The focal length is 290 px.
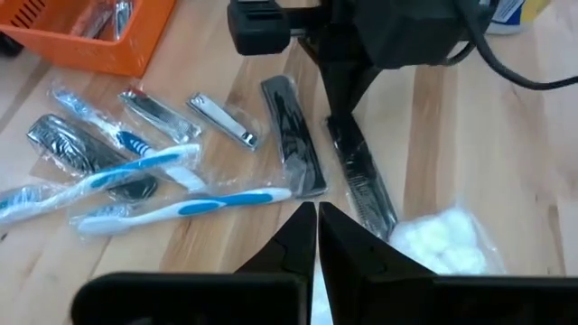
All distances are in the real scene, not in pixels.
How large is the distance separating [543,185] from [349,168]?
0.561ft

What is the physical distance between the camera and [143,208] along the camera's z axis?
0.228 metres

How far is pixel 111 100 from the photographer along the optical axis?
10.58 inches

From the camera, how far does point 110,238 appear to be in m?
0.220

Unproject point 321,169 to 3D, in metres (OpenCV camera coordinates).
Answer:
(0.028, 0.005, 0.250)

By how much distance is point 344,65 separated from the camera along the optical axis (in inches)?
8.78

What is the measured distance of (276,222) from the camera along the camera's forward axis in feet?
0.755

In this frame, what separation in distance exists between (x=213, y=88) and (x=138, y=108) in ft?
0.228

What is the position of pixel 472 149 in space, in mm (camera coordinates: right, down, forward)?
(167, -13, 265)

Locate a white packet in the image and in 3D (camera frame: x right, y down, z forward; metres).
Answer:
[443, 239], at (0.112, 0.055, 0.210)

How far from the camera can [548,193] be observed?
250mm

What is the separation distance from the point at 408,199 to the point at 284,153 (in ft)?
0.365

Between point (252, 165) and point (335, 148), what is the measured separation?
2.92 inches

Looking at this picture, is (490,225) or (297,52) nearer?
(490,225)

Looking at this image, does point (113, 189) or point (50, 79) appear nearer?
point (113, 189)

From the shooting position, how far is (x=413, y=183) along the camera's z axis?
249 millimetres

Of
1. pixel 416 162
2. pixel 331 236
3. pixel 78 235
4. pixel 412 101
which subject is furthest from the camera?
pixel 412 101

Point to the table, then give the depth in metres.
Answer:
(438, 144), 0.265 metres

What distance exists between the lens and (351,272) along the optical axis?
6.6 centimetres
